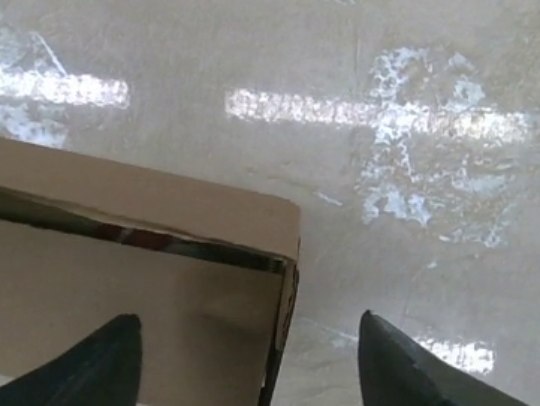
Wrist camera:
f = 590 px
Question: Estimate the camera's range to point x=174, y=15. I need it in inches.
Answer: 10.2

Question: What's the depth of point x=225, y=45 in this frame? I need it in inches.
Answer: 10.2

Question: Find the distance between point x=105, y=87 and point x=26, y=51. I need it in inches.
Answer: 1.5

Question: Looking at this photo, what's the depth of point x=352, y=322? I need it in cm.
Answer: 26.3

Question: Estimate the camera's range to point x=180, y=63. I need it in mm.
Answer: 260

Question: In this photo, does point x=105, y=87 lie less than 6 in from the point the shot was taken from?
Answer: no

